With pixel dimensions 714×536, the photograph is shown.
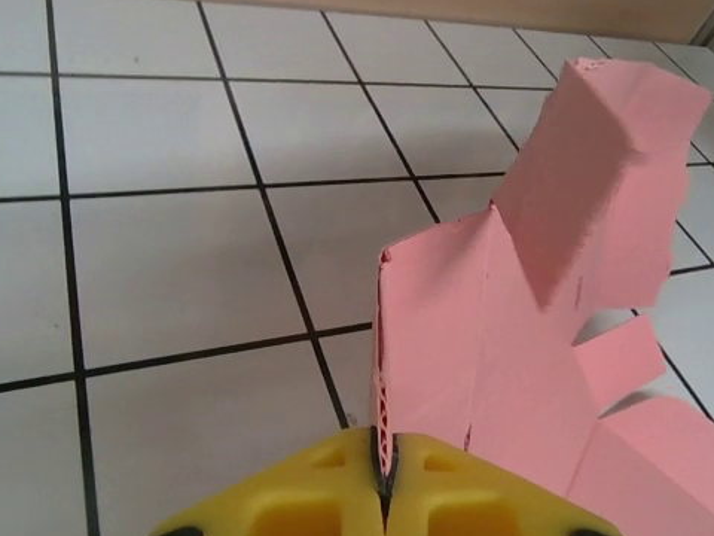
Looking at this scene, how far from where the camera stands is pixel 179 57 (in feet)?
1.27

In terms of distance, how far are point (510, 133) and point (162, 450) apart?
1.089 ft

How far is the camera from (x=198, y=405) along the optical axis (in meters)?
0.24

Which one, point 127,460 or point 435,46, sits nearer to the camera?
point 127,460

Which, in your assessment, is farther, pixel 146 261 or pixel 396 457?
pixel 146 261

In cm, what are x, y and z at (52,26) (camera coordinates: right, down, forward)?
(-19.4, -15.4, 37.4)

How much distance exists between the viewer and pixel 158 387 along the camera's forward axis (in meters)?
0.24

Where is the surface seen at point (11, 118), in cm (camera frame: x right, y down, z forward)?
(-18.5, -8.0, 31.6)

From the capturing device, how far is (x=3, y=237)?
270 millimetres

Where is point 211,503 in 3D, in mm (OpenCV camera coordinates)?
(-17, 28, 71)

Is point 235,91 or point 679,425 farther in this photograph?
point 235,91

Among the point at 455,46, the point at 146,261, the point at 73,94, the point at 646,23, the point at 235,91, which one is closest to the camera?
the point at 146,261

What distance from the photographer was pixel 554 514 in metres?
0.07

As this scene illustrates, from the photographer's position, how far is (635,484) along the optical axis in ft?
0.87

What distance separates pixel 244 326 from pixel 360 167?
0.459ft

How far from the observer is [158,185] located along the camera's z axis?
0.31 metres

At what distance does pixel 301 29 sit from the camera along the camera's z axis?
45.1cm

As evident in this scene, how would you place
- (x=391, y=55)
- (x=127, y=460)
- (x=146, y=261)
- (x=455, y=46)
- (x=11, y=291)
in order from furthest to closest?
(x=455, y=46) → (x=391, y=55) → (x=146, y=261) → (x=11, y=291) → (x=127, y=460)

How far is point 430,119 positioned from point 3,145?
0.27 meters

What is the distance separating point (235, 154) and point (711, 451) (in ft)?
0.98

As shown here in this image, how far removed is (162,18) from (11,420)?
0.30 metres

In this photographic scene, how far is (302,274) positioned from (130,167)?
0.11 metres

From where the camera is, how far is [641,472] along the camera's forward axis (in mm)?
269
